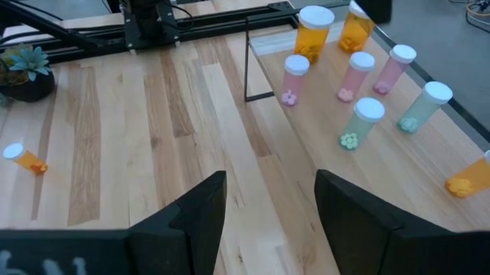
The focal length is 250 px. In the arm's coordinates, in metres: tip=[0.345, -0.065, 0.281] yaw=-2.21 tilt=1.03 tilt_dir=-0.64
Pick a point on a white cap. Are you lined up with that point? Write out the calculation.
White cap: pixel (317, 16)
Where the gripper would land if lowered straight down: below the picture
Error right in the picture: about 0.077 m
Error up in the picture: about 0.267 m
Picture right, in the arm's axes = (cos(yaw), sin(yaw)) = (cos(-2.21), sin(-2.21)) = (-0.597, -0.803)
Picture up, in the arm's axes = (-sin(yaw), cos(yaw)) = (0.803, -0.597)
Move = error right * picture right + error up * picture up = 0.077 * (-0.597, -0.803) + 0.267 * (0.803, -0.597) = (0.168, -0.221) m
Goal = tip + move = (0.345, -0.065) + (0.168, -0.221) = (0.513, -0.286) m
Length of the move = sqrt(0.168^2 + (-0.221)^2) = 0.278 m
Lined up (within 0.02 m)? 0.278 >= 0.02, so no
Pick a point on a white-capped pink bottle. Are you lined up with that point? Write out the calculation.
White-capped pink bottle: pixel (402, 53)
Where the gripper would land if lowered straight down: below the picture
Error right in the picture: about 0.168 m
Error up in the picture: about 0.205 m
Picture right, in the arm's axes = (cos(yaw), sin(yaw)) = (cos(-2.21), sin(-2.21)) = (-0.597, -0.803)
Picture up, in the arm's axes = (-sin(yaw), cos(yaw)) = (0.803, -0.597)
Move = error right * picture right + error up * picture up = 0.168 * (-0.597, -0.803) + 0.205 * (0.803, -0.597) = (0.064, -0.257) m
Goal = tip + move = (0.345, -0.065) + (0.064, -0.257) = (0.409, -0.322) m
Length of the move = sqrt(0.064^2 + (-0.257)^2) = 0.265 m
Lined up (within 0.02 m)? 0.265 >= 0.02, so no
